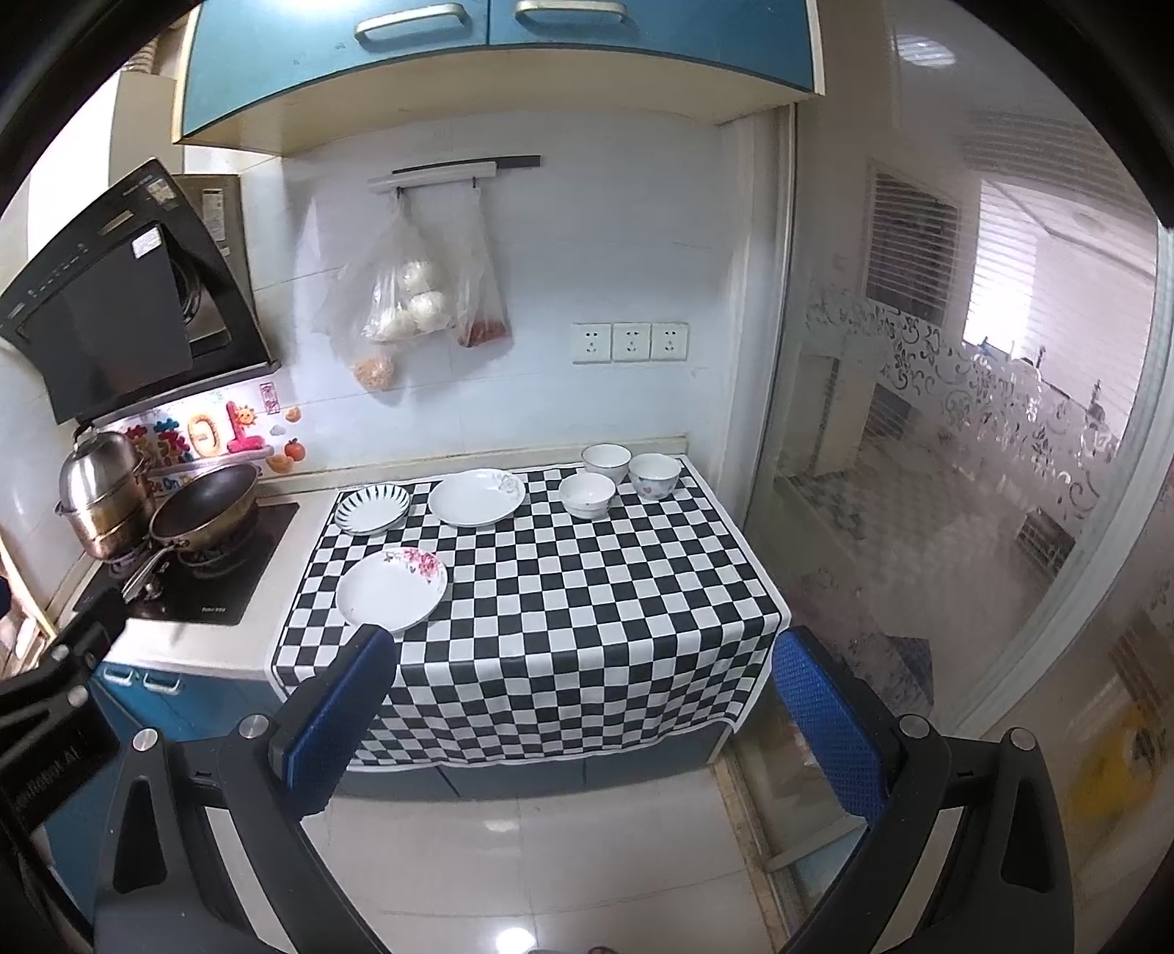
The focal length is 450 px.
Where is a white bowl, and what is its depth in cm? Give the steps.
Position in the image: (585, 492)
Edges: (558, 489), (610, 500)
Apparent size = √((610 − 558)² + (500 − 489)²) = 53 px
Actual size ≈ 12.9 cm
Depth = focal length × actual size ÷ apparent size = 450 × 12.9 ÷ 53 = 109.5 cm
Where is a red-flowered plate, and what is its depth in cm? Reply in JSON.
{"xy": [393, 588], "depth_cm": 81.3}
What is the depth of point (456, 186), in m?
0.783
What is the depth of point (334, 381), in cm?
98.9
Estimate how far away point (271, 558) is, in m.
0.862
